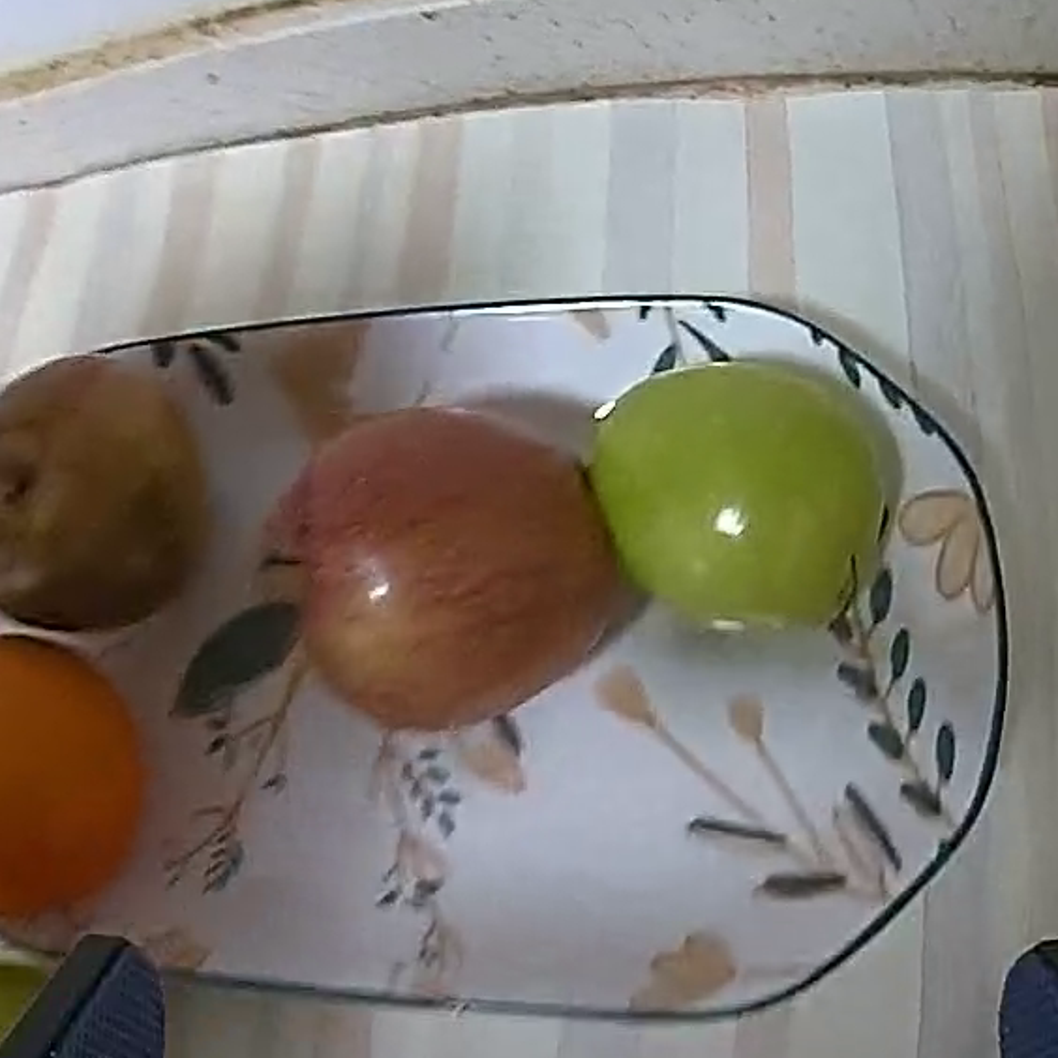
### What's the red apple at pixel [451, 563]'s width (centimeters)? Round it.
around 6 cm

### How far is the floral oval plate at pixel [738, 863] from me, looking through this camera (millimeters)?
around 239 mm

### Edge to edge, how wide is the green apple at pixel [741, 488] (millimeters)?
around 61 mm

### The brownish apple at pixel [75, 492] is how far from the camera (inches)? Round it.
around 9 in

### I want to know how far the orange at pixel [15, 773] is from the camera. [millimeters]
around 226 mm

